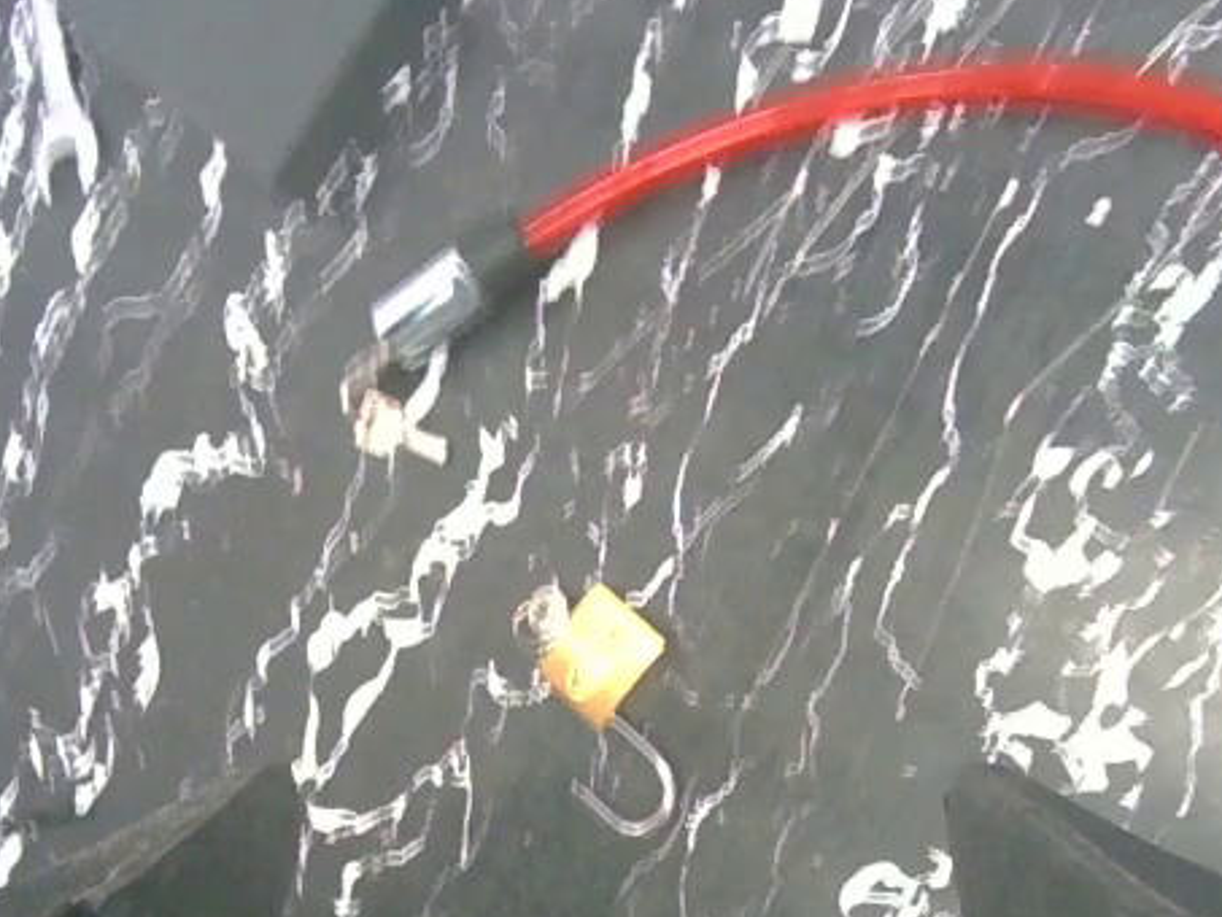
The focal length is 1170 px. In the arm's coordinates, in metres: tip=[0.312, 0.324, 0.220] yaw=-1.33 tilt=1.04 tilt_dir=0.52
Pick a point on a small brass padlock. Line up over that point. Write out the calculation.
Small brass padlock: at (600, 645)
Spot straight below the gripper: (911, 762)
Error right in the picture ≈ -0.098 m
Error up in the picture ≈ 0.038 m
Picture right, in the arm's axes = (cos(yaw), sin(yaw)) = (cos(-1.33), sin(-1.33)) = (0.238, -0.971)
Picture up, in the arm's axes = (-sin(yaw), cos(yaw)) = (0.971, 0.238)
Move = error right × picture right + error up × picture up = -0.098 × (0.238, -0.971) + 0.038 × (0.971, 0.238) = (0.014, 0.104) m
New position = tip + move = (0.312, 0.324) + (0.014, 0.104) = (0.326, 0.428) m
Length of the move = √(0.014² + 0.104²) = 0.105 m
Already lined up (within 0.02 m)? 0.105 ≥ 0.02, so no
